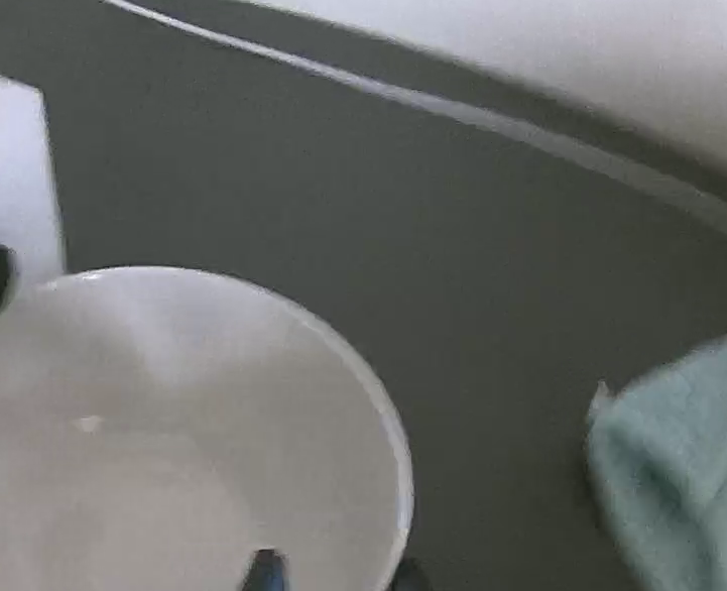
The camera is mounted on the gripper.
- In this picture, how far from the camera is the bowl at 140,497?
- Approx. 15.4 cm.
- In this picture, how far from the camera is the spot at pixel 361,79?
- Approx. 39.8 cm.
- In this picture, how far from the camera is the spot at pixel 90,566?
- Approx. 14.6 cm.
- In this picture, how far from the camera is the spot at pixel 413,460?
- Approx. 22.4 cm.
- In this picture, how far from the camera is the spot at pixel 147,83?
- Approx. 35.9 cm.
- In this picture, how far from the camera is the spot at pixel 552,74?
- Approx. 42.5 cm.
